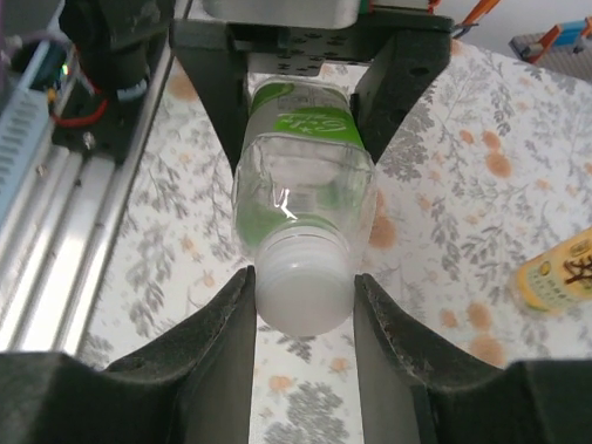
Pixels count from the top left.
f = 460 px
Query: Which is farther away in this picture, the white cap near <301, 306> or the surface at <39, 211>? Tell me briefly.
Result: The farther one is the surface at <39, 211>.
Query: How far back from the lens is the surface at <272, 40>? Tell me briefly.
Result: The camera is 0.21 metres from the surface at <272, 40>.
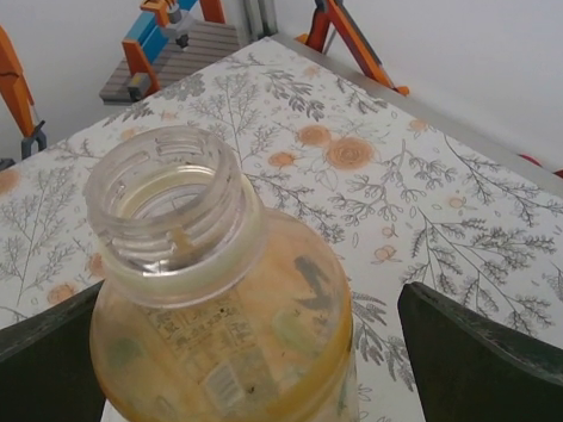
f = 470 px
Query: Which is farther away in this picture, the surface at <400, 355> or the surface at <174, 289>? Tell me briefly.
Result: The farther one is the surface at <400, 355>.
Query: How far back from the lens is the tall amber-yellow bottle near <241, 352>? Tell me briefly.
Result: The camera is 0.09 metres from the tall amber-yellow bottle near <241, 352>.
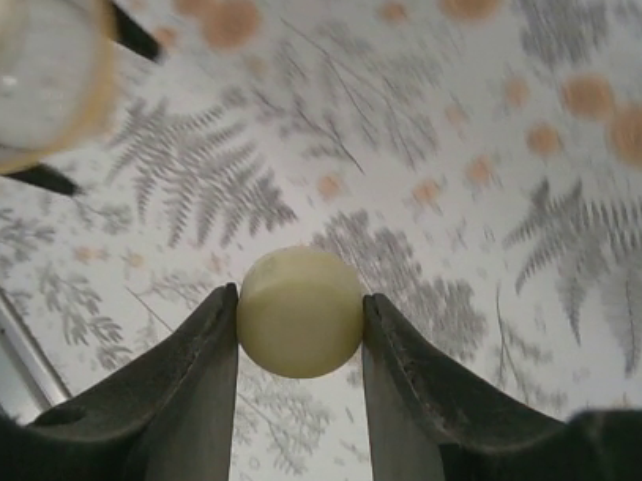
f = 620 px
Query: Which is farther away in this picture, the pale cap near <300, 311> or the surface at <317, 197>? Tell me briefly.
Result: The farther one is the surface at <317, 197>.
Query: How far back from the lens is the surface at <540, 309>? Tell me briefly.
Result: The camera is 0.36 metres from the surface at <540, 309>.
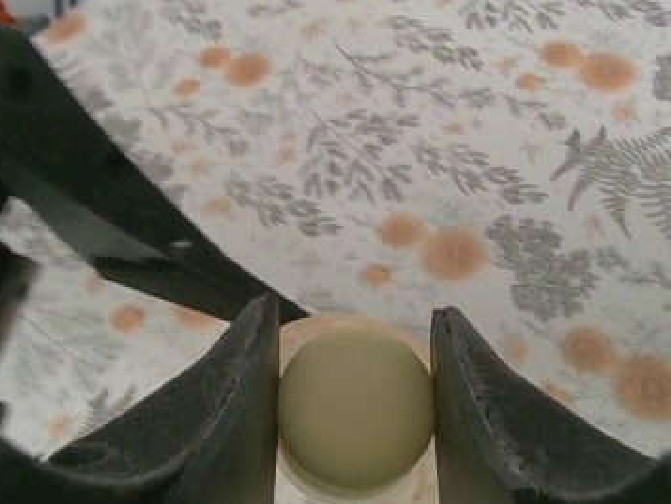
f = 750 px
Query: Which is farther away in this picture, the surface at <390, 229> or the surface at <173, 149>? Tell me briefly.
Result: The farther one is the surface at <173, 149>.
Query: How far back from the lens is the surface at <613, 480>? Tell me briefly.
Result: The camera is 0.03 metres from the surface at <613, 480>.
